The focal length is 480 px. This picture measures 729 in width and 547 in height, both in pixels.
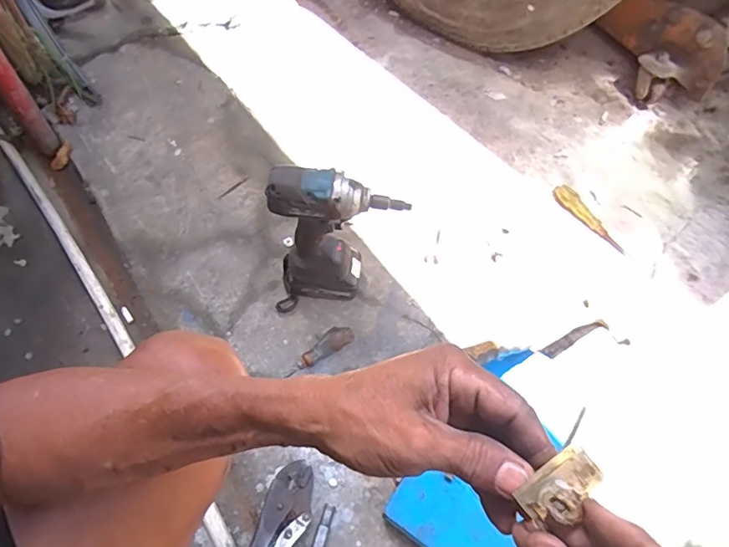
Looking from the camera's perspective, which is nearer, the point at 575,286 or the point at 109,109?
the point at 575,286

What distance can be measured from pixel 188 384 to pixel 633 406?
0.634 meters

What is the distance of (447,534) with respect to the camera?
1.886 feet

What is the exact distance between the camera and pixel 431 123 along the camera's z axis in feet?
3.219

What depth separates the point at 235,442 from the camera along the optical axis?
29.6cm

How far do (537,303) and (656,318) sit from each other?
18.7cm

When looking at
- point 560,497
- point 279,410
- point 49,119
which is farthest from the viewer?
point 49,119

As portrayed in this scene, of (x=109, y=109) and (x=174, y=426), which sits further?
(x=109, y=109)

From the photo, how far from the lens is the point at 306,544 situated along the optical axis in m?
0.606

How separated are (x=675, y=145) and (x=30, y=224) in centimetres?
120.7

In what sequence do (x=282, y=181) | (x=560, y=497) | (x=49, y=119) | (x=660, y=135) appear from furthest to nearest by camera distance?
(x=660, y=135) > (x=49, y=119) > (x=282, y=181) > (x=560, y=497)

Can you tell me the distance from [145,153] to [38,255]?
25.7 cm

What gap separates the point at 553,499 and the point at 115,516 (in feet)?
0.968

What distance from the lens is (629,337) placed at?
0.762 m

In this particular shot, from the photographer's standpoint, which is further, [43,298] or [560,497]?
[43,298]

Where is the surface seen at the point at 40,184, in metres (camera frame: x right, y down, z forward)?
(-0.581, -0.160, 0.846)

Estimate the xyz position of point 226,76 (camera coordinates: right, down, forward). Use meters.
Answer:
(-0.308, -0.437, 1.064)

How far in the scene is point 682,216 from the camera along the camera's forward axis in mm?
899

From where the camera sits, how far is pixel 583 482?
0.234m

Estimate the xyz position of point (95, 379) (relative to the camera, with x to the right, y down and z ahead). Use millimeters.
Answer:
(-178, 70, 314)

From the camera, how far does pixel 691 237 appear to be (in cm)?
88.0

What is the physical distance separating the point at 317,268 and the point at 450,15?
70.4 cm

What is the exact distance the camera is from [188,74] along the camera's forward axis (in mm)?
992
